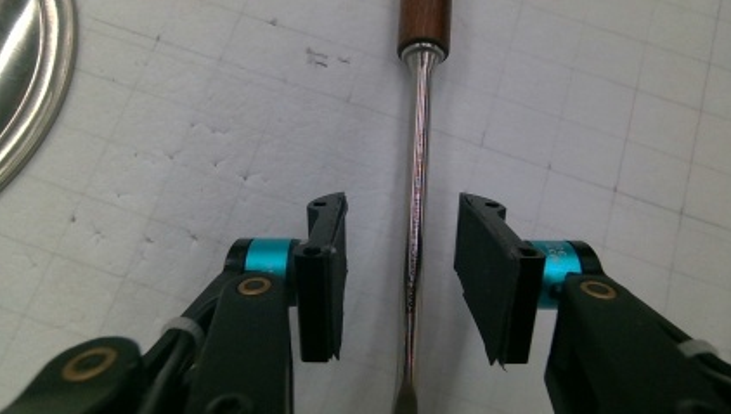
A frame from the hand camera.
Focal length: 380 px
Input: How far is the surface at (452, 224) from me, looking through this camera?
A. 6.4 centimeters
B. 12.3 centimeters
Output: B.
Input: The surface at (335, 279) — depth?
A. 7.3 centimeters
B. 12.8 centimeters
Output: A.
Input: Based on this photo, what's the distance between the surface at (54, 155) and the surface at (452, 224)?
A. 13.4 centimeters
B. 24.7 centimeters
Output: A.
Input: How far away does the surface at (530, 193) sit from the point where this was shot?
A. 12.6 centimeters
B. 47.6 centimeters
C. 24.5 centimeters
D. 92.7 centimeters
Output: A.
Input: Could you check if the surface at (104, 115) is closer to the camera than 20 centimeters?
A. No
B. Yes
Output: B.
Input: Give me the depth of the surface at (54, 155).
A. 12.4 centimeters
B. 6.3 centimeters
Output: A.
Input: So how far away from us is the surface at (120, 186) in this picture?
A. 3.0 centimeters
B. 1.5 centimeters
C. 6.0 centimeters
D. 12.3 centimeters
Output: D.
